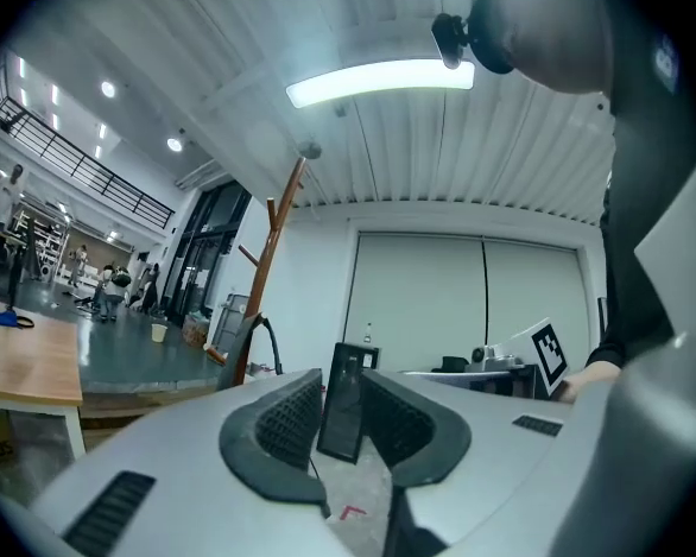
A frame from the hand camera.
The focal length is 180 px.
Estimate the camera's range to the rack at [265, 261]. It may not be in the frame, in which case answer not visible.
=> 0.46 metres
